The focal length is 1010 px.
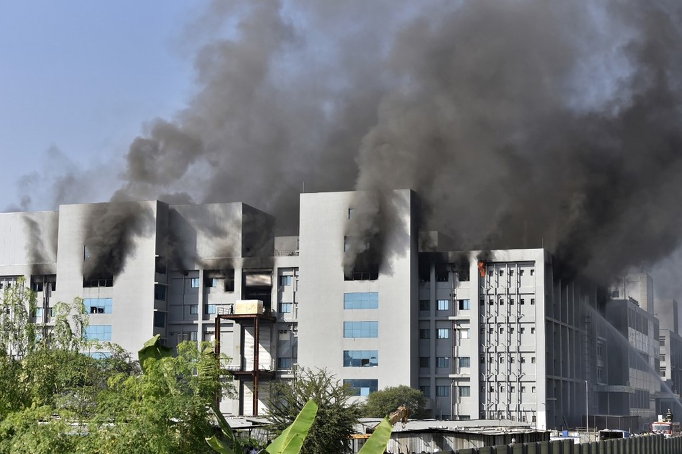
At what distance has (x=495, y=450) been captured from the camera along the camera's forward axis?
103ft

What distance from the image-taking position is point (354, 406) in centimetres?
5225

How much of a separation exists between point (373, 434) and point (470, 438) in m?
42.0

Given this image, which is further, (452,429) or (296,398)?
(452,429)

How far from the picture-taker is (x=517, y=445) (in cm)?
3297

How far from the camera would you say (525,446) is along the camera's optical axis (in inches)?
1326

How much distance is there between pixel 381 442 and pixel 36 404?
29.7 ft

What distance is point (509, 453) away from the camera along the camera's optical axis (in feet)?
106

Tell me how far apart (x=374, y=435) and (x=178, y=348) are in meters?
4.87

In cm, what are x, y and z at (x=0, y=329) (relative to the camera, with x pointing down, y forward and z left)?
(265, 2597, 879)

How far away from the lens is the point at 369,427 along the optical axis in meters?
56.3

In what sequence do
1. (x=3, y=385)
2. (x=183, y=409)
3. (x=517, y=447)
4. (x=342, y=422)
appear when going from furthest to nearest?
1. (x=342, y=422)
2. (x=517, y=447)
3. (x=3, y=385)
4. (x=183, y=409)

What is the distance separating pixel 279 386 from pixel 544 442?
20.0 metres

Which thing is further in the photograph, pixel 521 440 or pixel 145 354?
pixel 521 440

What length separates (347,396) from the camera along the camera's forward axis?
174 feet

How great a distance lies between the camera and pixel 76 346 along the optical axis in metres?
25.5

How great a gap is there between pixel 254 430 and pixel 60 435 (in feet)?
117

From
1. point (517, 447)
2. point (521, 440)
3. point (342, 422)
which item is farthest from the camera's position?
point (521, 440)

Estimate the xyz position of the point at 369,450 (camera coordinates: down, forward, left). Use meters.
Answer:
(3.51, 15.82, -0.45)

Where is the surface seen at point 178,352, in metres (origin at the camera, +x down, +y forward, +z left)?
(2.34, 18.86, 3.03)

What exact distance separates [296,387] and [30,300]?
26615mm

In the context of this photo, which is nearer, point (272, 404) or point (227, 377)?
point (227, 377)

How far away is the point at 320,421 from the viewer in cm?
4903
